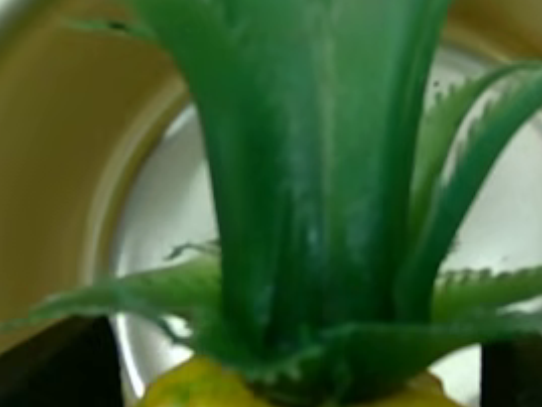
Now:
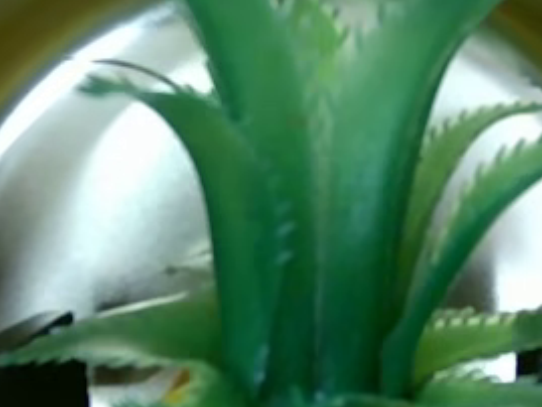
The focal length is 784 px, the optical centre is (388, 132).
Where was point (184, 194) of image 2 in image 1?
hidden
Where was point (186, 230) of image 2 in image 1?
hidden
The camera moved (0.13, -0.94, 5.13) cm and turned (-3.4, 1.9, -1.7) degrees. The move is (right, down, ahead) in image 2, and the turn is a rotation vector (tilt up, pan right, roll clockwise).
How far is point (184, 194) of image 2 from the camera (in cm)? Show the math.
In image 1: hidden, so can't triangulate
Estimated depth ≈ 13.4 cm
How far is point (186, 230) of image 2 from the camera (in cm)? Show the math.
In image 1: hidden, so can't triangulate
Estimated depth ≈ 13.5 cm
